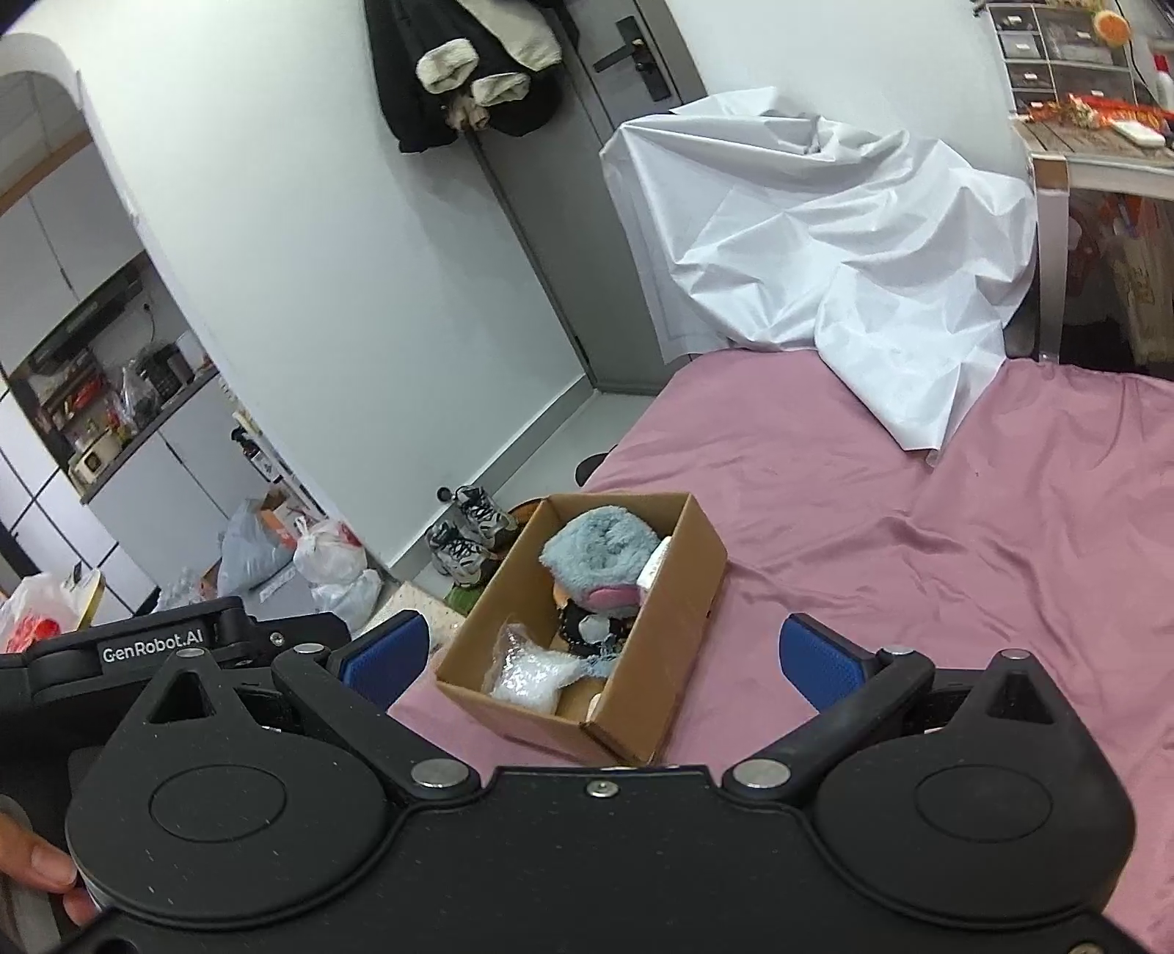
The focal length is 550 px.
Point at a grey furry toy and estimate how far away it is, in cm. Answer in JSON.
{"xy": [596, 558], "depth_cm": 42.7}
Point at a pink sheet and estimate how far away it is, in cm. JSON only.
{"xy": [1037, 538], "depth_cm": 31.9}
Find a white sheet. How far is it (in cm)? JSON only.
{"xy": [776, 230], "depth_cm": 71.5}
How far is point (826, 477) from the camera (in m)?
0.485
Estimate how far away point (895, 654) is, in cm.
8.4
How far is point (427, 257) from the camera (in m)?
1.368
